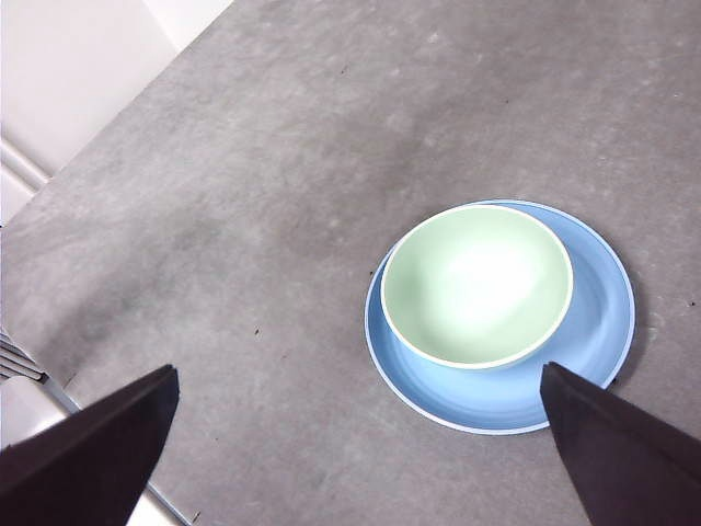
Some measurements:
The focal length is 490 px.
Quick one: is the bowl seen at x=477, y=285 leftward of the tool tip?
No.
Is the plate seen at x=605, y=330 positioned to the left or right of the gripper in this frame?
right
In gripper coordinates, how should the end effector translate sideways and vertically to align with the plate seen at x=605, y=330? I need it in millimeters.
180 to the right, 107 down
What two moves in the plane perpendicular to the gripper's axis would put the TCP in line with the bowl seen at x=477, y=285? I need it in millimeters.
101 to the right, 100 down
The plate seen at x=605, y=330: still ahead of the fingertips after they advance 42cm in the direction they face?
No.
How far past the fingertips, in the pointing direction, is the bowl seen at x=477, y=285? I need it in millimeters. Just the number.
283
